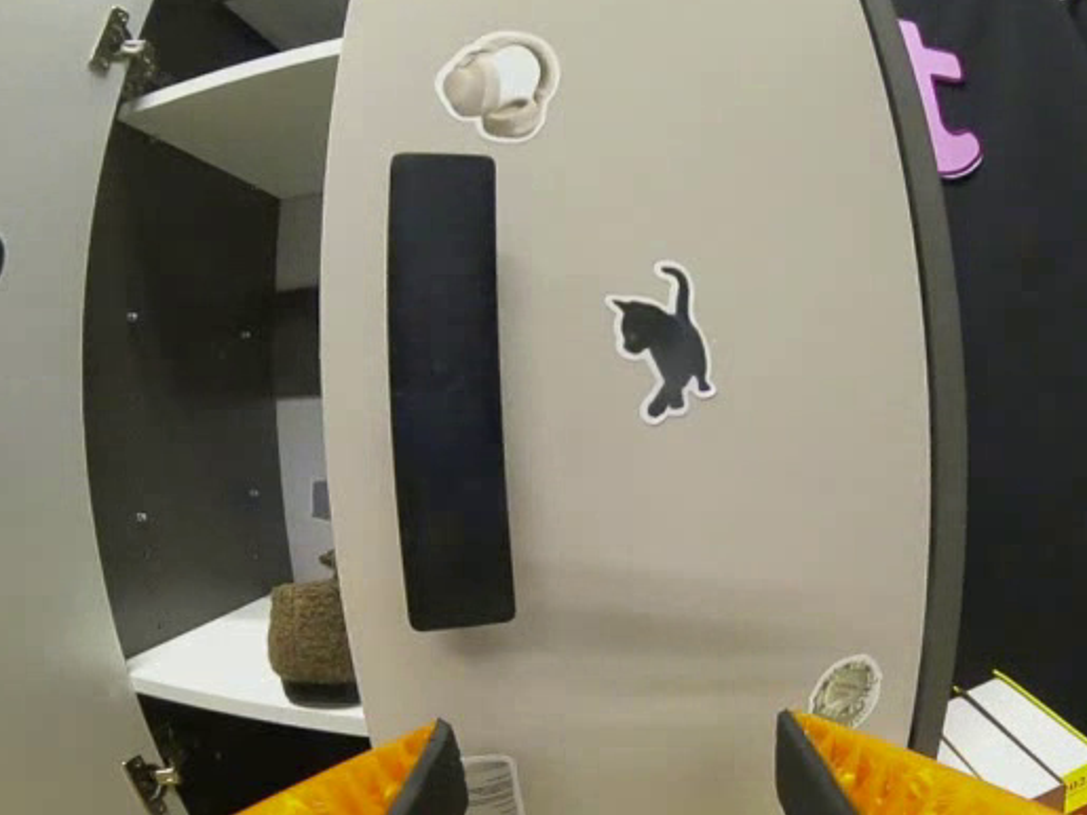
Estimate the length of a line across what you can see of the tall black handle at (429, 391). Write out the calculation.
Physical span: about 3.5 cm
Edges: (391, 393), (499, 388)
Span in pixels = sqrt((499 - 391)^2 + (393 - 388)^2) = 108 px
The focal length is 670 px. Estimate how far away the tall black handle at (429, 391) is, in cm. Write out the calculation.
Depth = focal length * physical span / span in pixels = 670 * 3.5 / 108 = 21.7 cm
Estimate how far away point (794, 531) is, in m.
0.281
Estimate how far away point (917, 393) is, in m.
0.288
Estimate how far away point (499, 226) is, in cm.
26.0
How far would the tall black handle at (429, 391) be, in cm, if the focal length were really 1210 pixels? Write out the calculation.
Depth = focal length * physical span / span in pixels = 1210 * 3.5 / 108 = 39.2 cm
